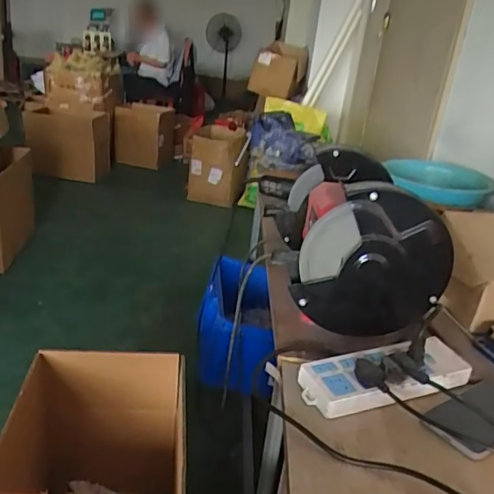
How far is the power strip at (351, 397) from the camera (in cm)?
67.4
